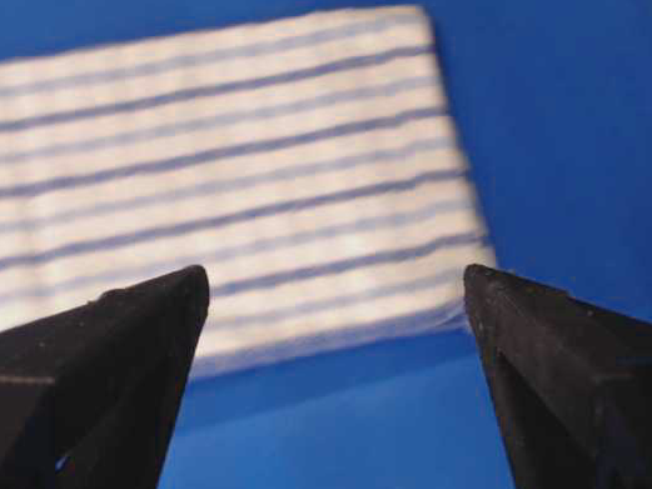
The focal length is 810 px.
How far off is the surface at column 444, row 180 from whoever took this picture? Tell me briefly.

Looks like 32.2 cm.

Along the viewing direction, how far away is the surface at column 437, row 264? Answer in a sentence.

The camera is 31.2 cm from the surface at column 437, row 264.

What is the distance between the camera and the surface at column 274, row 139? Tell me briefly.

Close to 32.3 cm.

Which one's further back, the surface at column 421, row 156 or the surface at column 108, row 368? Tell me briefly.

Farther: the surface at column 421, row 156

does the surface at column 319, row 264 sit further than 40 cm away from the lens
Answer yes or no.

No.

